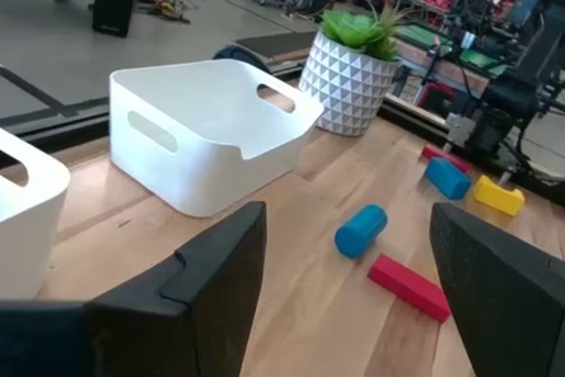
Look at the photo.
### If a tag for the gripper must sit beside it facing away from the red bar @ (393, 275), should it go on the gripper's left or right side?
left

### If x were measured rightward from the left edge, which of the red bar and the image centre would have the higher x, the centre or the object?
the object

